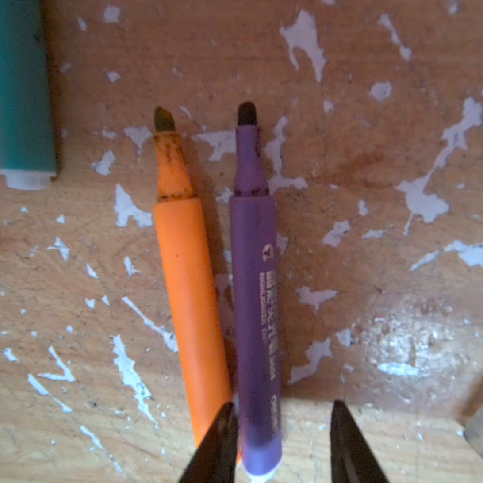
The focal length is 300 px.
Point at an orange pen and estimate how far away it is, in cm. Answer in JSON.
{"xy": [178, 215], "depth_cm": 9.2}
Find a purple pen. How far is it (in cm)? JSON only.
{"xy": [251, 205], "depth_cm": 9.0}
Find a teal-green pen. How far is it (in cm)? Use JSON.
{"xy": [10, 12], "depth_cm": 8.9}
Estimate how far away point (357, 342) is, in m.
0.11
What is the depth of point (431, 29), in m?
0.09
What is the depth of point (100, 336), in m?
0.12
